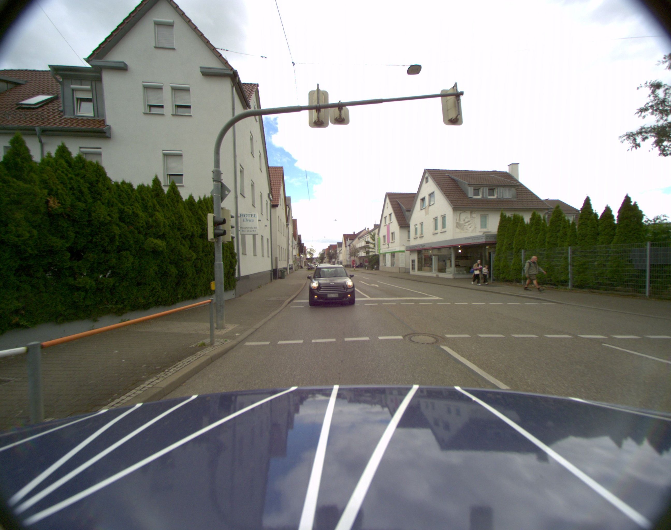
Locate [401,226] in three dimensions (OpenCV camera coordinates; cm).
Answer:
(907, -571, 3295)

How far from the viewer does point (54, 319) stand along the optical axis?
435cm

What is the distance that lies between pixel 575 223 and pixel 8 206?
18553 millimetres

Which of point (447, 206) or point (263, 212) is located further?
point (447, 206)

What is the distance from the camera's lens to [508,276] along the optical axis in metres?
15.0

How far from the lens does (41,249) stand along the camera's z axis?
4.06m

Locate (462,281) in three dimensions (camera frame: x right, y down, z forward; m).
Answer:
(10.13, 1.13, 18.96)

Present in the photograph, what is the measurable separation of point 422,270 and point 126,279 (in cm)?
2690

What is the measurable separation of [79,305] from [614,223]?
1828cm

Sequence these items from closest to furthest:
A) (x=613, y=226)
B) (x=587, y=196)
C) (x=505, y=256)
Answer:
(x=613, y=226) → (x=587, y=196) → (x=505, y=256)

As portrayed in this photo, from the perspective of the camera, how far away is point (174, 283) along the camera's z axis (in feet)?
22.5

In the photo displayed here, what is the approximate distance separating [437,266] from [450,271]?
1438mm

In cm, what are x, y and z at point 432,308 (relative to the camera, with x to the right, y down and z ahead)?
(354, 151, 875)

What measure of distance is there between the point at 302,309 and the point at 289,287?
7.82 metres

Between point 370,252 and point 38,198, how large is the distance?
191 ft

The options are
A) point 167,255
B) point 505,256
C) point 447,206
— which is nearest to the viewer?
point 167,255

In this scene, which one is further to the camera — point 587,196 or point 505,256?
point 505,256

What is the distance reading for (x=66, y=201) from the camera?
440cm

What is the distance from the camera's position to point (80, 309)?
15.5ft

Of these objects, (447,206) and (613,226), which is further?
(447,206)

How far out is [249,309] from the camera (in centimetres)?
887

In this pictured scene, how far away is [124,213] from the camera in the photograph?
5454 mm

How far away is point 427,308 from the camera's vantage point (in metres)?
8.87
